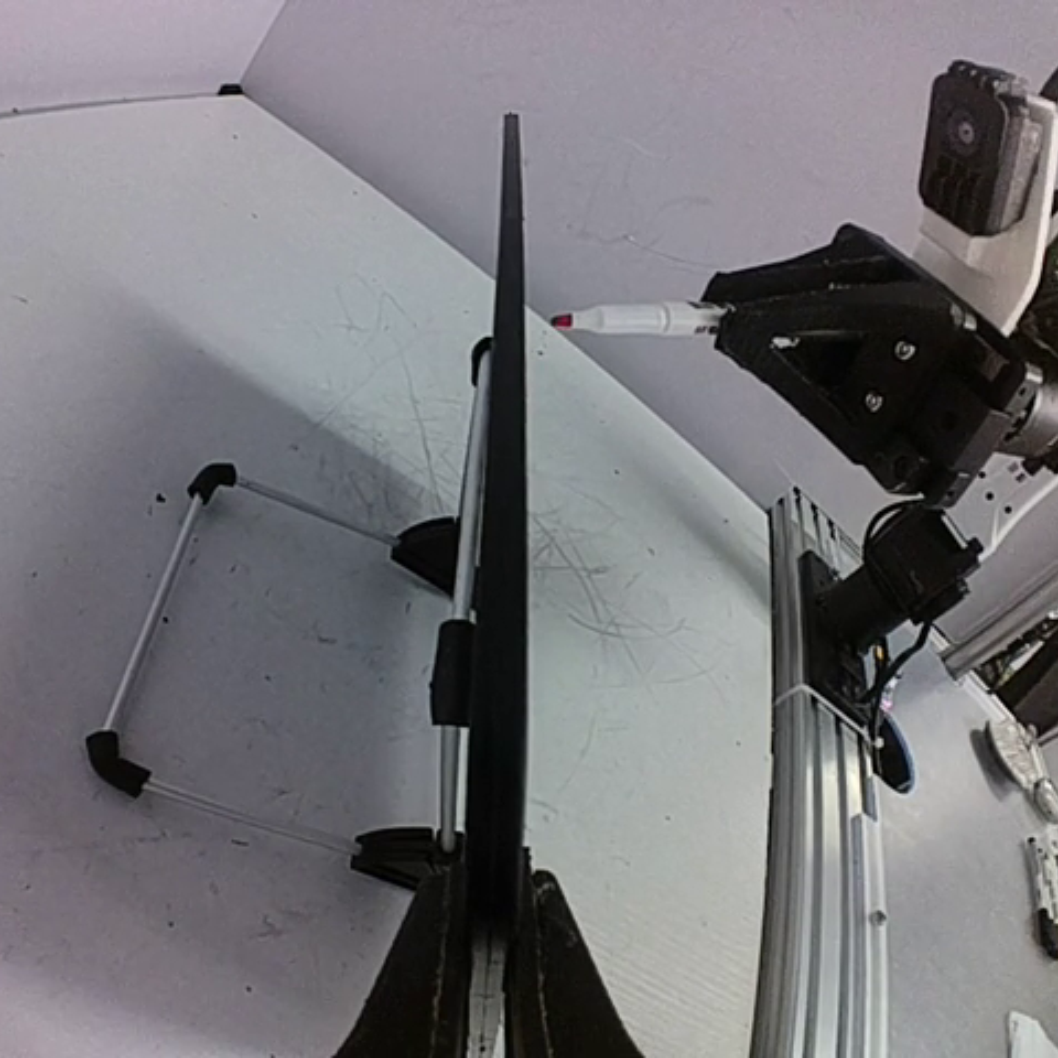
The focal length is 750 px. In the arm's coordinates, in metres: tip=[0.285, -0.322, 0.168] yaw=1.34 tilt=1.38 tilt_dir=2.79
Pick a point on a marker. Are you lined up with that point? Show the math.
Marker: pixel (668, 318)
Spot straight below the gripper: (202, 1036)
Offset right in the image ≈ 0.034 m
Offset up in the image ≈ 0.158 m
Image right, in the arm's axes = (cos(yaw), sin(yaw)) = (cos(1.34), sin(1.34)) = (0.229, 0.973)
Image up, in the arm's axes = (-sin(yaw), cos(yaw)) = (-0.973, 0.229)
Move = offset right × image right + offset up × image up = 0.034 × (0.229, 0.973) + 0.158 × (-0.973, 0.229) = (-0.146, 0.069) m
Target = tip + move = (0.285, -0.322) + (-0.146, 0.069) = (0.139, -0.253) m
Length of the move = √((-0.146)² + 0.069²) = 0.161 m
Lined up (within 0.02 m)? 0.161 ≥ 0.02, so no
